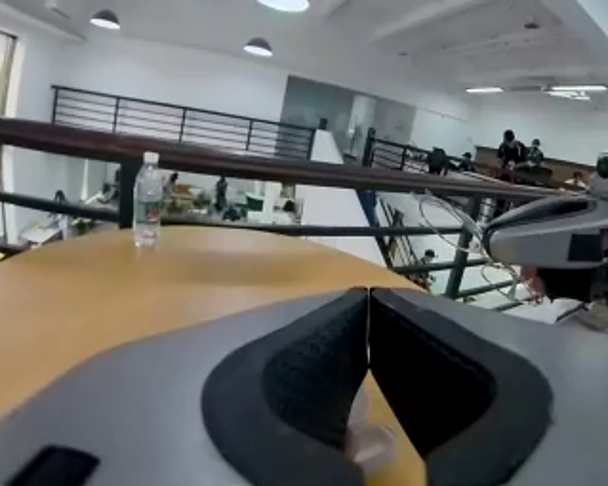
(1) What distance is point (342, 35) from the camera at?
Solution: 516.0 centimeters.
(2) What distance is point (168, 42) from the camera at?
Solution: 470.2 centimeters.
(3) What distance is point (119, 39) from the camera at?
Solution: 445.3 centimeters.
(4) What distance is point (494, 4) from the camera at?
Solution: 250.4 centimeters.
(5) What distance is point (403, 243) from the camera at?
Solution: 602.7 centimeters.
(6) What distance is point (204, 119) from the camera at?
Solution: 558.1 centimeters.
